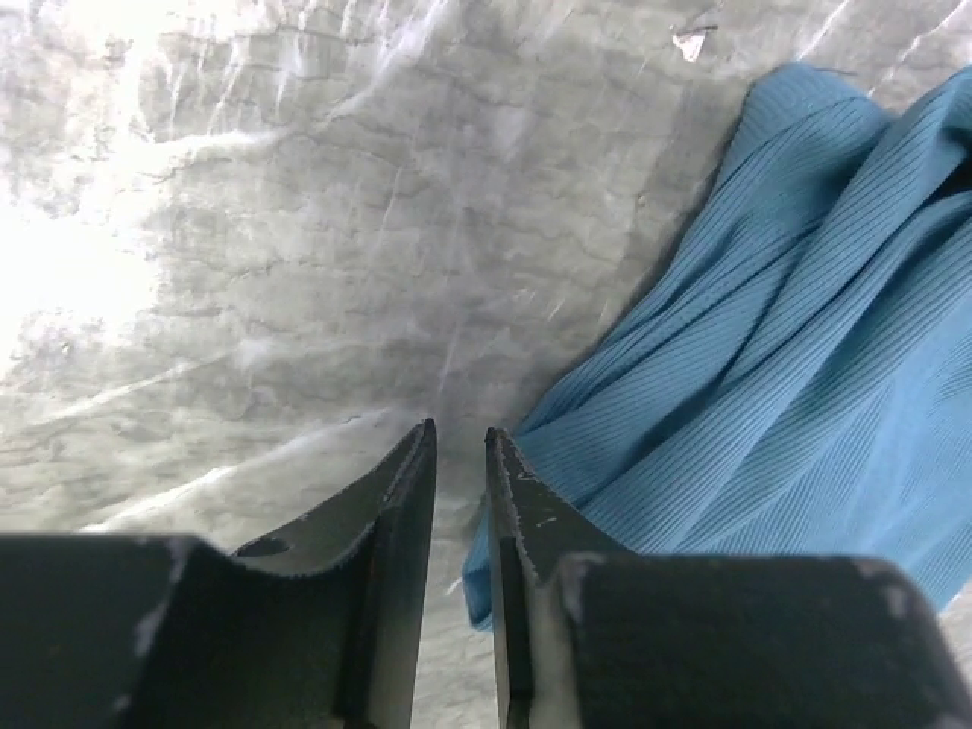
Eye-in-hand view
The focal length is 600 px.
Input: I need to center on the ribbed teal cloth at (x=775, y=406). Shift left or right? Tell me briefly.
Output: I'd say right.
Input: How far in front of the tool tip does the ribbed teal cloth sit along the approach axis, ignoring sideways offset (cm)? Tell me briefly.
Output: 0.8 cm.
